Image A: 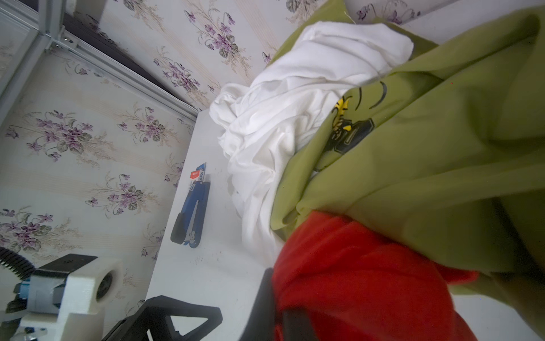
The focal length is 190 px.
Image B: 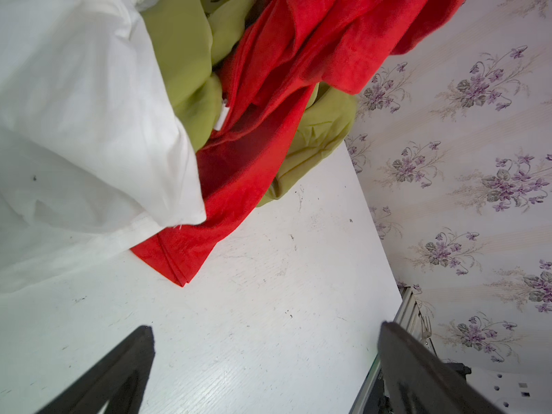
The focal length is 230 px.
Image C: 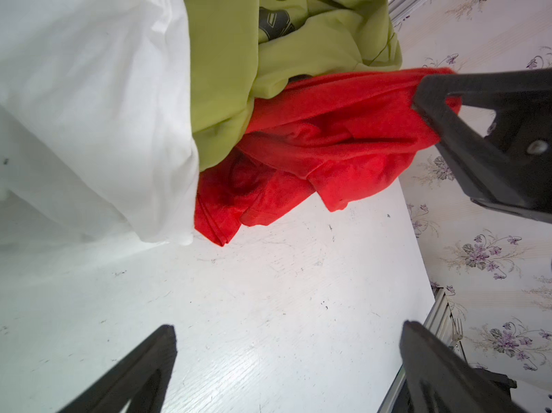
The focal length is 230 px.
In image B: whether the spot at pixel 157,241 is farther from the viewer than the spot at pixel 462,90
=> no
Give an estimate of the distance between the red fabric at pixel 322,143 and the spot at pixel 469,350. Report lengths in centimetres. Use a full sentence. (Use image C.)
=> The direct distance between the red fabric at pixel 322,143 and the spot at pixel 469,350 works out to 82.7 centimetres.
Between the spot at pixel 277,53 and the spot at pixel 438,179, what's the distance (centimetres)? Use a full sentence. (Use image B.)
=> Taking depth into account, the spot at pixel 277,53 and the spot at pixel 438,179 are 62.3 centimetres apart.
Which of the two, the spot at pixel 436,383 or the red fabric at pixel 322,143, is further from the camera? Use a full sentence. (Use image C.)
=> Comparing the red fabric at pixel 322,143 and the spot at pixel 436,383, the more distant object is the red fabric at pixel 322,143.
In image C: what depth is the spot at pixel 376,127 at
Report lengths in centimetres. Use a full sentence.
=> The range from the camera to the spot at pixel 376,127 is 13.4 centimetres.
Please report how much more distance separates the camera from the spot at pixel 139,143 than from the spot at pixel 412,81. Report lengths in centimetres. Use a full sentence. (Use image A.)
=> Relative to the camera, the spot at pixel 139,143 is deeper than the spot at pixel 412,81 by 42.2 centimetres.
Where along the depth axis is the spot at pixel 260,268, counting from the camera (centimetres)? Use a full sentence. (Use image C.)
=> The spot at pixel 260,268 lies at roughly 27.2 centimetres from the camera.
